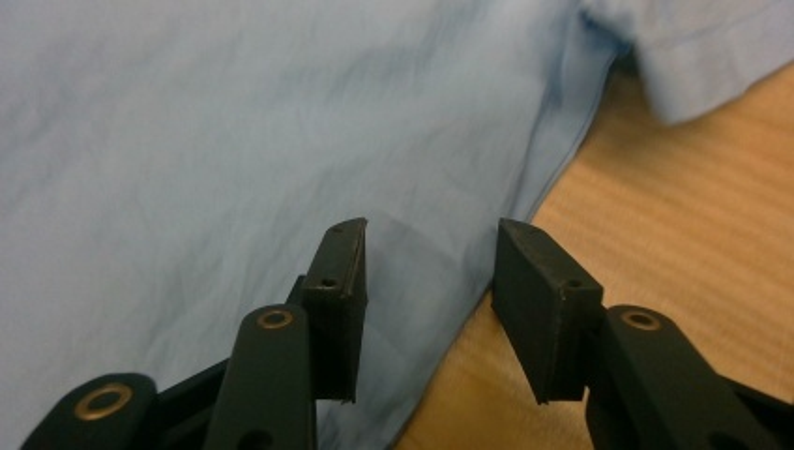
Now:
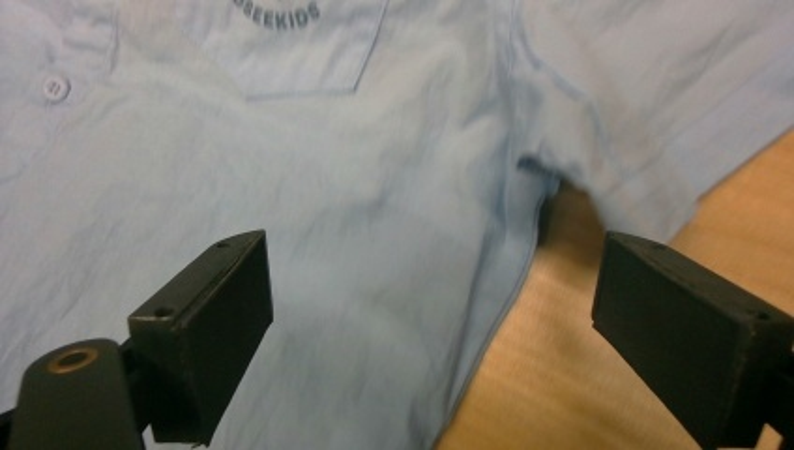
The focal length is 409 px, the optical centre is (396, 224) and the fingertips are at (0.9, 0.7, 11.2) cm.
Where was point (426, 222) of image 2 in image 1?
[480, 76]
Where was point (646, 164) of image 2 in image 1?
[705, 30]
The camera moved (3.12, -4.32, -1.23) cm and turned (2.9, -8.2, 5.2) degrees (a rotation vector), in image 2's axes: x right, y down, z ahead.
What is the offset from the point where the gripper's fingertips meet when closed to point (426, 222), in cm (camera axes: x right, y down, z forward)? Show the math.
Match in image 1: (480, 76)
Lens distortion: small
With the camera's turn undone = (480, 76) rotated by (-2.9, 8.2, -5.2) degrees = (528, 84)
Parallax in y = 84 - 222 = -138 px
Pixels from centre = 84 - 224 = -140 px
Depth = (focal length * move down - pixels from centre * move ahead) / parallax = (409 * (-4.32) - (-140) * (-1.23)) / (-138) = (-1766.88 - 172.2) / (-138) = -1939.08 / (-138) = 14.1 cm
Right of the camera = (x - centre x) * depth / focal length = (426 - 396) * 14.1 / 409 = 1.0 cm
Down from the camera = (y - centre y) * depth / focal length = (222 - 224) * 14.1 / 409 = -0.1 cm
Offset = (right, down, depth) - fingertips = (1.0, -0.1, 14.1) - (0.9, 0.7, 11.2) = (0.1, -0.8, 2.9) cm
If I closed now, would that point be between the fingertips? no
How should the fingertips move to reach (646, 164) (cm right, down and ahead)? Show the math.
Match in image 1: (705, 30)
Lens distortion: small
With the camera's turn undone = (705, 30) rotated by (-2.9, 8.2, -5.2) degrees = (777, 0)
Parallax in y = 0 - 164 = -164 px
Pixels from centre = 0 - 224 = -224 px
Depth = (focal length * move down - pixels from centre * move ahead) / parallax = (409 * (-4.32) - (-224) * (-1.23)) / (-164) = (-1766.88 - 275.52) / (-164) = -2042.4 / (-164) = 12.5 cm
Right of the camera = (x - centre x) * depth / focal length = (646 - 396) * 12.5 / 409 = 7.6 cm
Down from the camera = (y - centre y) * depth / focal length = (164 - 224) * 12.5 / 409 = -1.8 cm
Offset = (right, down, depth) - fingertips = (7.6, -1.8, 12.5) - (0.9, 0.7, 11.2) = (6.7, -2.5, 1.3) cm
If I closed now, would that point be between the fingertips? no
